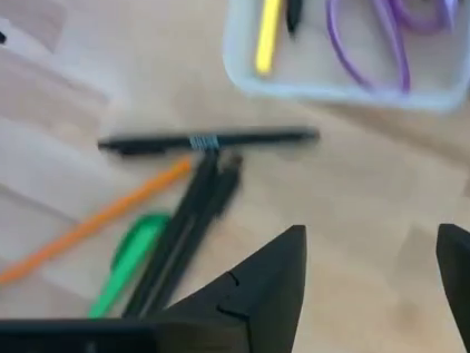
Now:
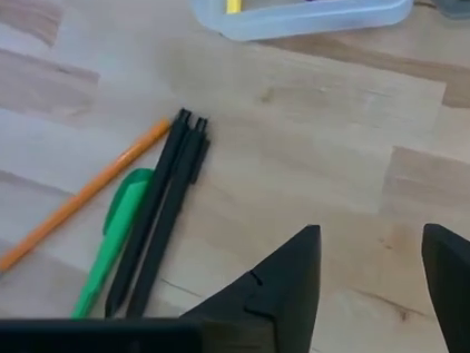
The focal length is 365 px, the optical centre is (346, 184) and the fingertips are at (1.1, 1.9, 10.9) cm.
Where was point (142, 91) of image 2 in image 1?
[155, 118]
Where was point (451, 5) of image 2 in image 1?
out of view
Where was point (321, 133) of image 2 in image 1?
[344, 198]
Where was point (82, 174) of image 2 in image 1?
[88, 203]
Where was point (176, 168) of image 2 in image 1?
[204, 205]
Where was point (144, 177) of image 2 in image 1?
[157, 222]
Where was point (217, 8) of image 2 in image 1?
[247, 65]
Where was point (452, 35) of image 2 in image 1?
out of view
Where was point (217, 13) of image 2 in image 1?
[247, 72]
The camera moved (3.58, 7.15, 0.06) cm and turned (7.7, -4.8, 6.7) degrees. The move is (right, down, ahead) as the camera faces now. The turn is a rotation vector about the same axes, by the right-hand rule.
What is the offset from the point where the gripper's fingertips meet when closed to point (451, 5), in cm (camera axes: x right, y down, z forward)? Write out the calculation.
Match in image 1: out of view, so can't triangulate
Depth by eye ≈ 21.4 cm
Right of the camera ≈ 6.2 cm
Down from the camera ≈ -10.7 cm
Offset = (right, down, depth) - fingertips = (6.2, -10.7, 21.4) - (1.1, 1.9, 10.9) = (5.1, -12.6, 10.5) cm
Between the fingers? no
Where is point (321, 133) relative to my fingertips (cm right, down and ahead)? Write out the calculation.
Match in image 1: (344, 198)
Lens distortion: small
Without the rotation = (344, 198) rotated by (-7.7, 4.8, -6.7) degrees = (379, 246)
Parallax in y = 246 - 133 = 113 px
Pixels from centre = 246 - 184 = 62 px
Depth = (focal length · move down - pixels from centre · move ahead) / parallax = (365 · 7.15 - 62 · 0.06) / 113 = (2609.75 - 3.72) / 113 = 2606.03 / 113 = 23.1 cm
Right of the camera = (x - centre x) · depth / focal length = (321 - 346) · 23.1 / 365 = -1.6 cm
Down from the camera = (y - centre y) · depth / focal length = (133 - 184) · 23.1 / 365 = -3.2 cm
Offset = (right, down, depth) - fingertips = (-1.6, -3.2, 23.1) - (1.1, 1.9, 10.9) = (-2.7, -5.1, 12.2) cm
Between the fingers? no
